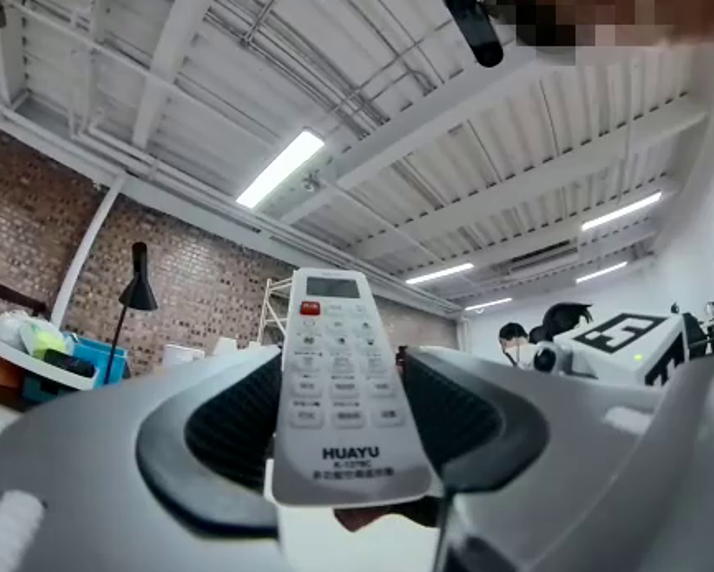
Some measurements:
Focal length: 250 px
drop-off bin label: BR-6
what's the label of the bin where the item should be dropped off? BR-6
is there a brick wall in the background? yes, there is
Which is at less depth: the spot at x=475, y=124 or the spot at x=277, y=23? The spot at x=277, y=23
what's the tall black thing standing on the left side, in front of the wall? a black lamp
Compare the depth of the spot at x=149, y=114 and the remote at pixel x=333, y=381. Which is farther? The spot at x=149, y=114
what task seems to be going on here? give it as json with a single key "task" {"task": "holding a remote control in the gripper"}
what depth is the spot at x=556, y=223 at 3.51 meters
